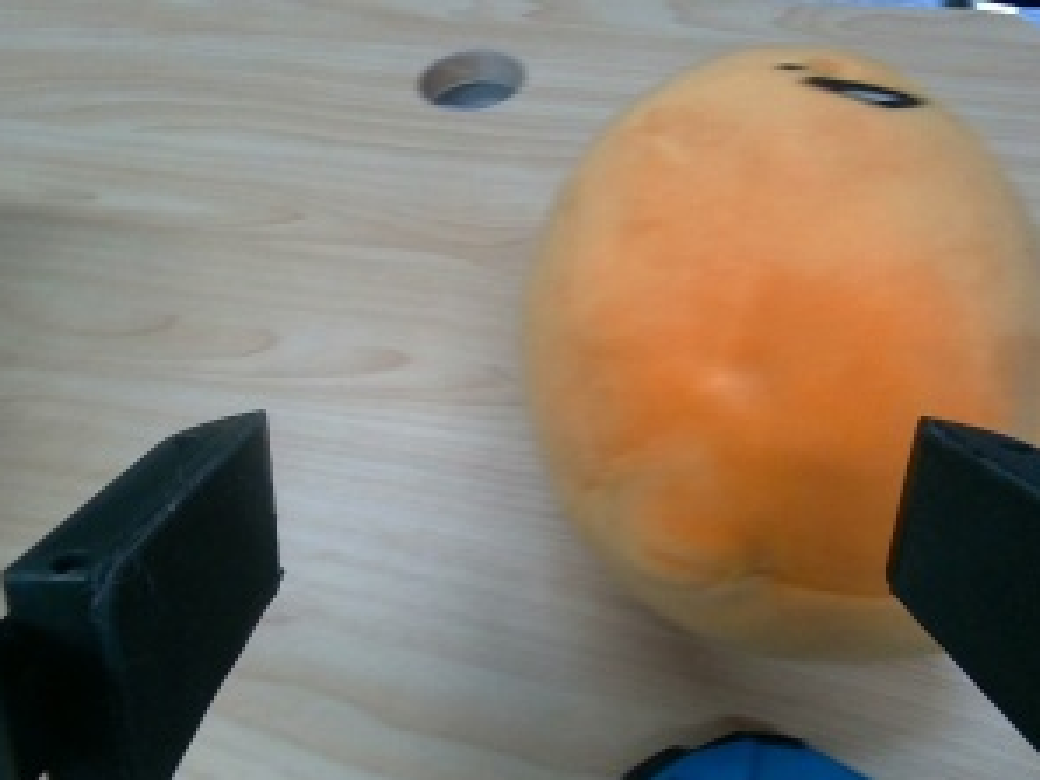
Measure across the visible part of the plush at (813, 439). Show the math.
True size ≈ 12.9 cm
Endpoints: (719, 62), (868, 656)
Size in the image = √((868 - 719)² + (656 - 62)²) = 612 px
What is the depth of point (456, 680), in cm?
19.7
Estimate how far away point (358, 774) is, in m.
0.186
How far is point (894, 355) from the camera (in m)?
0.124
